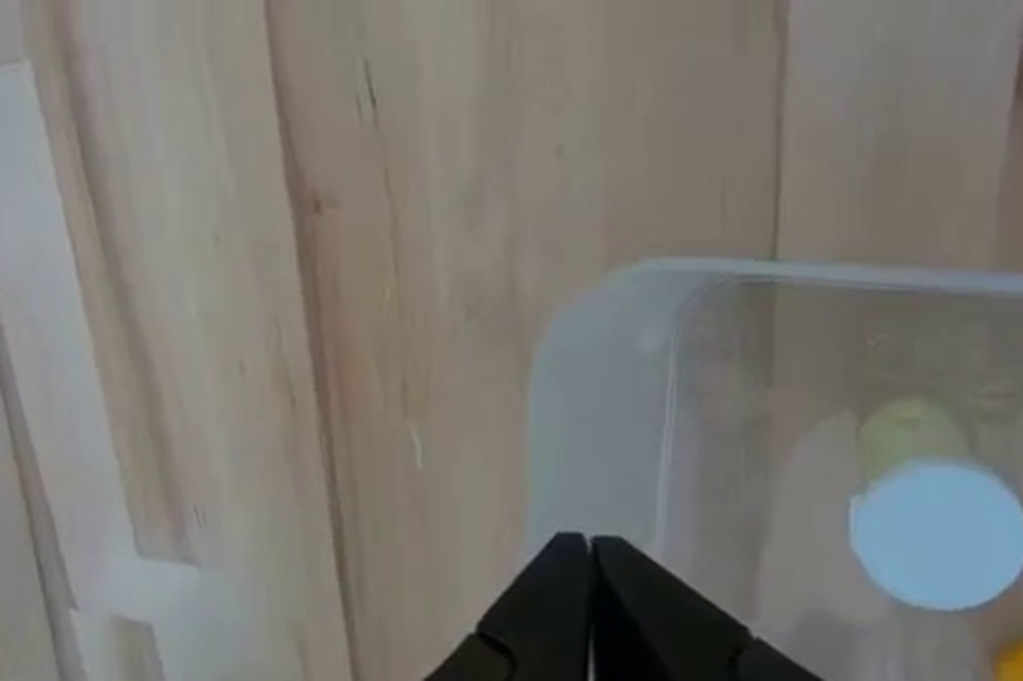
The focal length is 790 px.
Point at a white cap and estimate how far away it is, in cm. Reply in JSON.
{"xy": [939, 534], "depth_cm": 13.5}
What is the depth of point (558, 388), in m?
0.222
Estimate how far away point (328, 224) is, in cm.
23.2
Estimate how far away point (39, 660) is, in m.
0.345
